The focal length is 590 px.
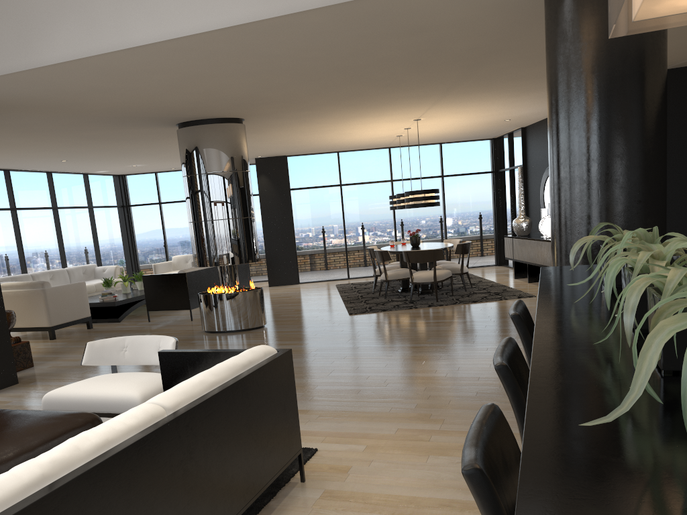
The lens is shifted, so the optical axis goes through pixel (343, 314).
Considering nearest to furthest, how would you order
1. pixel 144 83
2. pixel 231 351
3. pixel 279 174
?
pixel 231 351
pixel 144 83
pixel 279 174

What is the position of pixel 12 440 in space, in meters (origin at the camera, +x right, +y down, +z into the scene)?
(-1.63, 0.62, 2.92)

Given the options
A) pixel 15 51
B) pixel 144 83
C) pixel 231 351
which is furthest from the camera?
pixel 144 83

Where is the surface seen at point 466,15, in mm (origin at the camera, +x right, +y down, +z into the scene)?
(874, -2125, 4206)

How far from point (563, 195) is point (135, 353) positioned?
3163 mm

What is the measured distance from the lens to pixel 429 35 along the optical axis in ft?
15.2

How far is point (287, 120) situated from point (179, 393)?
6436 millimetres

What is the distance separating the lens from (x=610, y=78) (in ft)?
11.8

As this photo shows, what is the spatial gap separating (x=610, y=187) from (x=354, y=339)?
11.8 ft

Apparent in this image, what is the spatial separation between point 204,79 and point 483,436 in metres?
5.05

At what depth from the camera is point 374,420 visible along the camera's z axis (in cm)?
409

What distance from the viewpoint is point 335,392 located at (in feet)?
15.8

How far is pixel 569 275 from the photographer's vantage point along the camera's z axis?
2.63m

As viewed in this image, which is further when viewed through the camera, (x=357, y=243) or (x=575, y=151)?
(x=357, y=243)

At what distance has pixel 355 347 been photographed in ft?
21.0

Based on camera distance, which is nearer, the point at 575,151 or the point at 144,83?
the point at 575,151

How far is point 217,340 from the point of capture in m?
7.43

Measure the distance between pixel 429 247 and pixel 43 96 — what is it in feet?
19.3

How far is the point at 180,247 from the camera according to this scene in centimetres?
1391

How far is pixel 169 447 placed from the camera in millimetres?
2110

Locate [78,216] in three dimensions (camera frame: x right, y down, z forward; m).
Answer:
(-5.53, -2.04, 12.34)

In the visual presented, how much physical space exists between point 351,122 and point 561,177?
213 inches

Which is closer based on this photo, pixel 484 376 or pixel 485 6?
pixel 485 6
